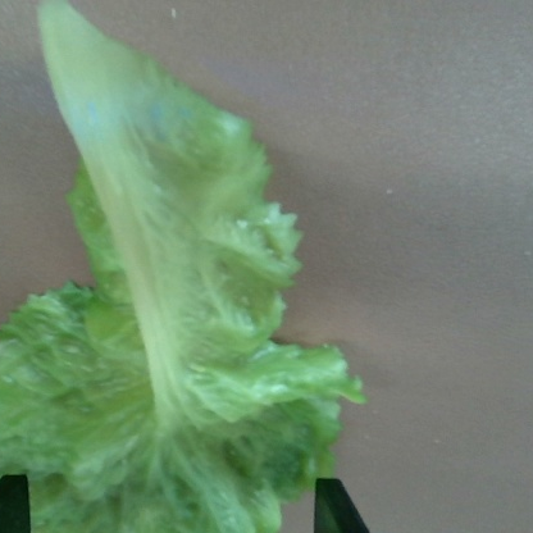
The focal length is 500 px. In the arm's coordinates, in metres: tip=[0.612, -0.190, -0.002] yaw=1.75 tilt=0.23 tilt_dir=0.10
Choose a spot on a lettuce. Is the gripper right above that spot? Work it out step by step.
Lettuce: at (162, 428)
Spot straight below the gripper: (176, 489)
Gap right in the picture ~ -0.002 m
Gap up in the picture ~ 0.036 m
Picture right, in the arm's axes = (cos(yaw), sin(yaw)) = (cos(1.75), sin(1.75)) = (-0.178, 0.984)
Picture up, in the arm's axes = (-sin(yaw), cos(yaw)) = (-0.984, -0.178)
Move = gap right * picture right + gap up * picture up = -0.002 * (-0.178, 0.984) + 0.036 * (-0.984, -0.178) = (-0.035, -0.008) m
Target = tip + move = (0.612, -0.190) + (-0.035, -0.008) = (0.577, -0.198) m
Length of the move = sqrt((-0.035)**2 + (-0.008)**2) = 0.036 m
Lined up (within 0.02 m)? 0.036 >= 0.02, so no
